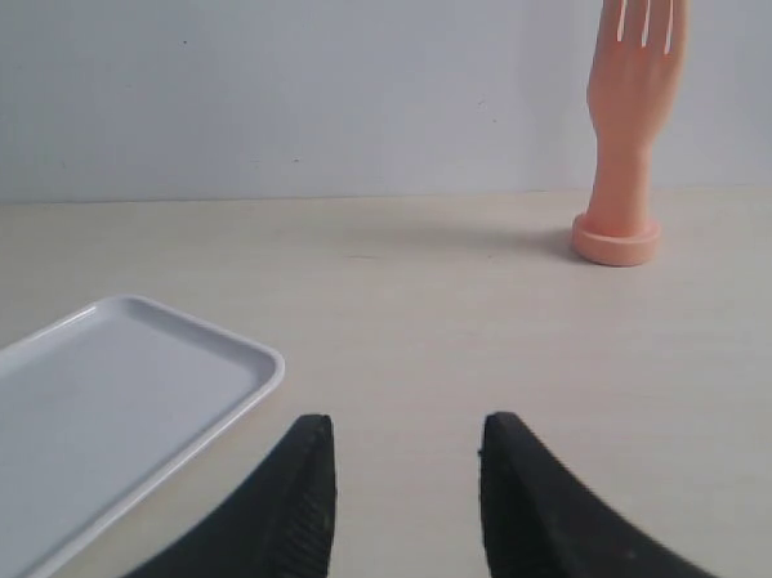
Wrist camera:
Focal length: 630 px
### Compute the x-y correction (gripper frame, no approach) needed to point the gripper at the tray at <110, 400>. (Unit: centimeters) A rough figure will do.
left 19 centimeters / down 14 centimeters

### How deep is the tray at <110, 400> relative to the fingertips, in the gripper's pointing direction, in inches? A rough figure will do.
roughly 10 inches

